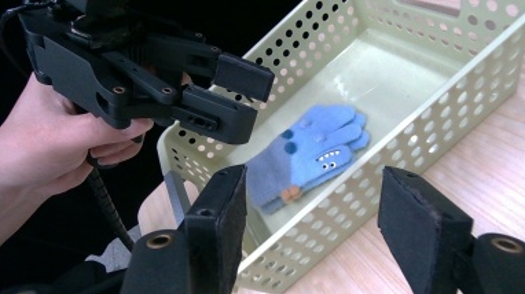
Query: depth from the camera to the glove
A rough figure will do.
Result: Estimated at 29cm.
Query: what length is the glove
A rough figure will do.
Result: Maybe 14cm.
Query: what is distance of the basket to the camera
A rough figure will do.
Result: 32cm or so.
